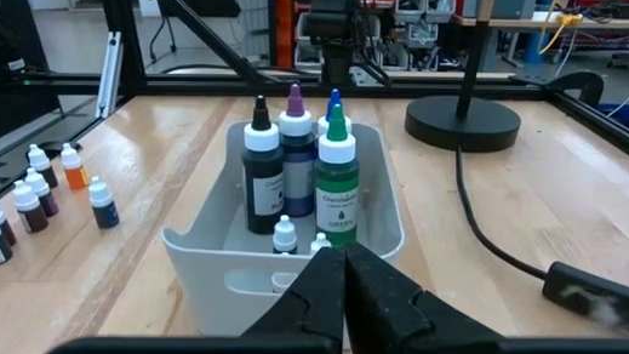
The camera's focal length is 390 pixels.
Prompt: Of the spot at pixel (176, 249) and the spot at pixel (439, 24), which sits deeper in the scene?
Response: spot at pixel (439, 24)

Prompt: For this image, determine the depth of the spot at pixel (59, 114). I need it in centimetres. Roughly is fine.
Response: 290

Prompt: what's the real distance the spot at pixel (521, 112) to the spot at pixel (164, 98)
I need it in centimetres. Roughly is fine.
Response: 59

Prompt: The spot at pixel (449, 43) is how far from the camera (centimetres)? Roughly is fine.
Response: 228

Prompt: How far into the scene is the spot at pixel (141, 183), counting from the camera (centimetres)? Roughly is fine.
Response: 43

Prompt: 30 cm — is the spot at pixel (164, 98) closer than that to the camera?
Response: no

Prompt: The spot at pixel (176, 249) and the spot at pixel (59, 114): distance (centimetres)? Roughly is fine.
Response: 329

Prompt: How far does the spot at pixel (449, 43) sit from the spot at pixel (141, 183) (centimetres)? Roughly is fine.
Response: 222

